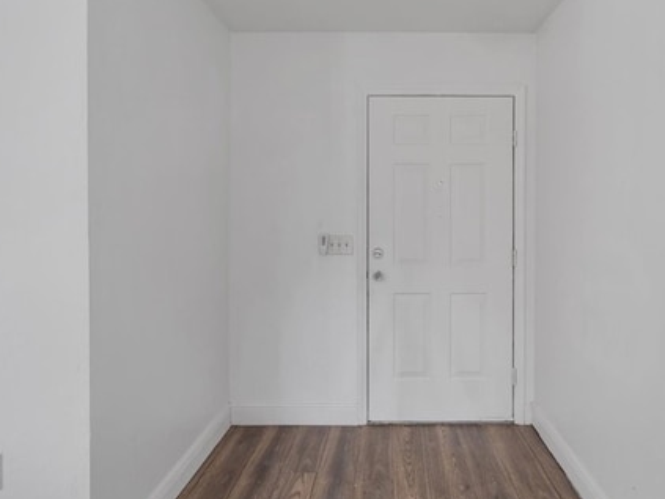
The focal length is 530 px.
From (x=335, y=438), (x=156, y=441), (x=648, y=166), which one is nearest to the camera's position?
(x=648, y=166)

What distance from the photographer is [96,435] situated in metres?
1.83

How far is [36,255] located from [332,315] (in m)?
1.69

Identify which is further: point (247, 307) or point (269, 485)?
point (247, 307)

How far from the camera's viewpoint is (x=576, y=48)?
2276mm

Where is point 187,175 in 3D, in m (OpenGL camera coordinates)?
(-0.67, 0.35, -2.55)

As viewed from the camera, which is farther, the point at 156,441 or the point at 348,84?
the point at 348,84

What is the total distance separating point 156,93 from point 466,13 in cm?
160

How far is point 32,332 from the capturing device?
179 cm

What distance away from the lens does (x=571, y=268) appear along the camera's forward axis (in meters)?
2.39

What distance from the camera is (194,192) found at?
104 inches

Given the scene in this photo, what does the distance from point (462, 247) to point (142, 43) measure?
6.37 ft

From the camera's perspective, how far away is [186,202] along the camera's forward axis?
2.54 meters

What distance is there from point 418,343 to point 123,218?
182cm

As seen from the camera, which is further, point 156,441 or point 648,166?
point 156,441

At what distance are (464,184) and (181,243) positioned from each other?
5.19 feet

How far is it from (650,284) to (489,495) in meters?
1.22

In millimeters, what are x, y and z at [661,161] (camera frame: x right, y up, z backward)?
(1037, 277, -1540)

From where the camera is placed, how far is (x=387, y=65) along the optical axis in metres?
3.01

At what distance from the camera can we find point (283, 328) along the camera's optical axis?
316 centimetres

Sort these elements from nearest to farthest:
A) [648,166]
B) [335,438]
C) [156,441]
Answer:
[648,166] → [156,441] → [335,438]

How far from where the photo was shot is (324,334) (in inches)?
124

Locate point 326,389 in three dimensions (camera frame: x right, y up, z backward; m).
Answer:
(-0.02, -0.82, -3.17)
